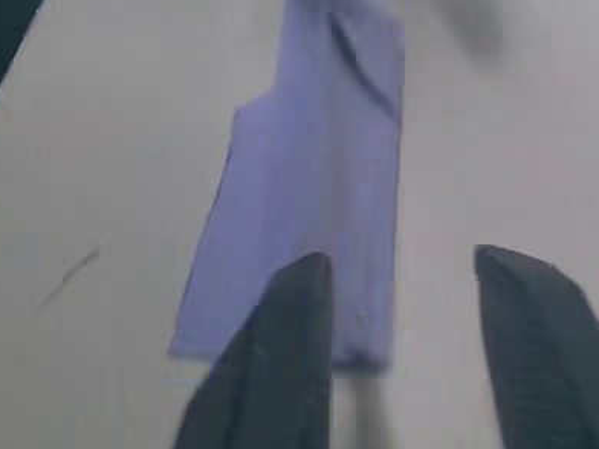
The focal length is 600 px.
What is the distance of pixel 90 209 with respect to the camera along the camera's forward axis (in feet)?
0.529

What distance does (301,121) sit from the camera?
6.61 inches

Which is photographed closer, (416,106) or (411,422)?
(411,422)

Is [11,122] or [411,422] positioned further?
[11,122]

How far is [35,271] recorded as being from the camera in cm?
15.3

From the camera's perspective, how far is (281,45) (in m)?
0.187

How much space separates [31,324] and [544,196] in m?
0.128

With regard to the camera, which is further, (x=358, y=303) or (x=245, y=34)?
(x=245, y=34)

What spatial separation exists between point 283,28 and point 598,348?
15.2 centimetres

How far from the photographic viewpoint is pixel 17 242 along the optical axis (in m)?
0.158

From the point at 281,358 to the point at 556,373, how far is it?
3.1 cm

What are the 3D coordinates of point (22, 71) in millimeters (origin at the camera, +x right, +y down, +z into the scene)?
(-87, -49, 195)

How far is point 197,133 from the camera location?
0.563 feet

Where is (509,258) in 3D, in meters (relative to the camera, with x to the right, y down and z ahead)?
(0.031, 0.005, 0.086)

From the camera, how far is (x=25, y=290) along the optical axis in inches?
5.90

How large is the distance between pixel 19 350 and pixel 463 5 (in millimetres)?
163

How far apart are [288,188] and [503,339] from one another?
83 millimetres

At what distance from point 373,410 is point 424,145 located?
0.244 feet

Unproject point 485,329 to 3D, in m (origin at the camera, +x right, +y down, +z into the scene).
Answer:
(0.029, 0.016, 0.092)

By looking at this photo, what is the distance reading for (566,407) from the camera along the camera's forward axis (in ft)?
0.206

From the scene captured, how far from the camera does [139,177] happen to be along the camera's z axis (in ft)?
0.543
